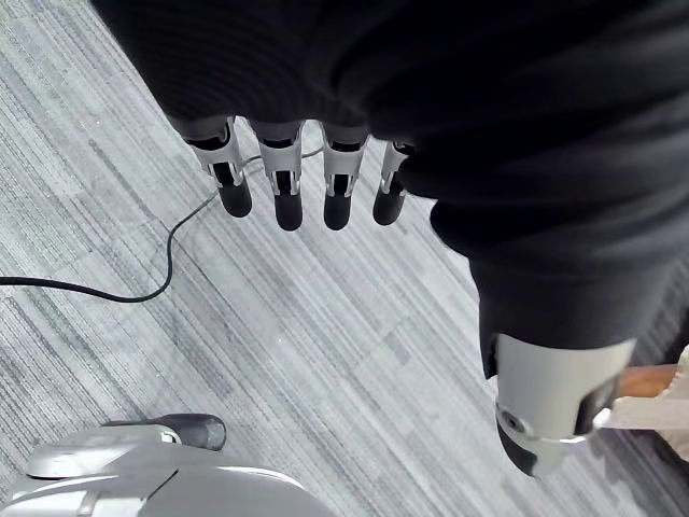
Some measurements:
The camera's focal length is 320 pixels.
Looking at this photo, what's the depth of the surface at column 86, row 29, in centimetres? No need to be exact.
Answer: Along the camera's viewing axis, the surface at column 86, row 29 is 67 cm out.
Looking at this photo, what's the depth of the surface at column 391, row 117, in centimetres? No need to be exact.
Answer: Along the camera's viewing axis, the surface at column 391, row 117 is 6 cm out.
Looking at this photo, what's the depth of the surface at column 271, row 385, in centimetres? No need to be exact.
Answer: Along the camera's viewing axis, the surface at column 271, row 385 is 58 cm out.
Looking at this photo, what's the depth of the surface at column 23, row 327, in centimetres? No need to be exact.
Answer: Along the camera's viewing axis, the surface at column 23, row 327 is 50 cm out.
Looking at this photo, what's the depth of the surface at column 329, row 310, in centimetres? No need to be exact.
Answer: Along the camera's viewing axis, the surface at column 329, row 310 is 65 cm out.
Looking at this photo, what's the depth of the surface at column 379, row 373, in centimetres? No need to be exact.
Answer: Along the camera's viewing axis, the surface at column 379, row 373 is 65 cm out.
